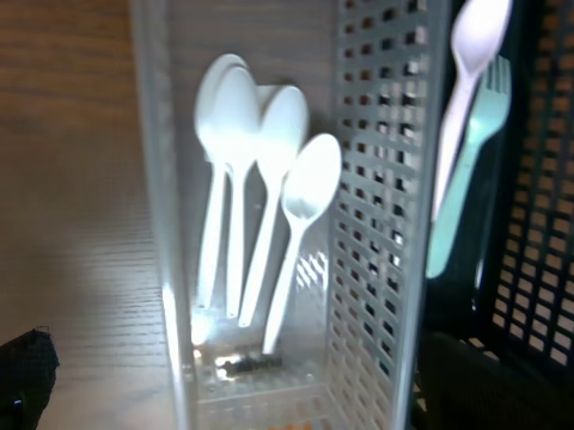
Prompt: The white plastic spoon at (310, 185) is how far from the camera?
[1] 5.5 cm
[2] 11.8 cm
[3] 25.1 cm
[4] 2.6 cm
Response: 3

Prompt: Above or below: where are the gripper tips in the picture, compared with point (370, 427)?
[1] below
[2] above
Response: 2

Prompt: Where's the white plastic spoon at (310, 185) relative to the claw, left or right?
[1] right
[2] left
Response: 1

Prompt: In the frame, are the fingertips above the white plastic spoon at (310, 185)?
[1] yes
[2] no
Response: 2

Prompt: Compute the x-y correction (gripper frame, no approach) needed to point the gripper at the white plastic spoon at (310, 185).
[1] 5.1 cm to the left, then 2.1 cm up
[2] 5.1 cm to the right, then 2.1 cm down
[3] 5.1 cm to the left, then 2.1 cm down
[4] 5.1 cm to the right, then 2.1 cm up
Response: 2

